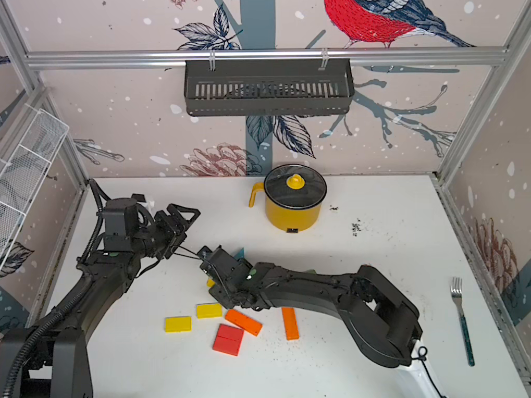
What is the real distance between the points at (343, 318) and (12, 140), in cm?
78.1
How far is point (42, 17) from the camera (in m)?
0.89
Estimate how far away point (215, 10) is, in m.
0.90
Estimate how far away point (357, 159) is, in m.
1.22
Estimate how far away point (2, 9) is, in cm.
84.0
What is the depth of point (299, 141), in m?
1.19
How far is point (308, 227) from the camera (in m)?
1.09
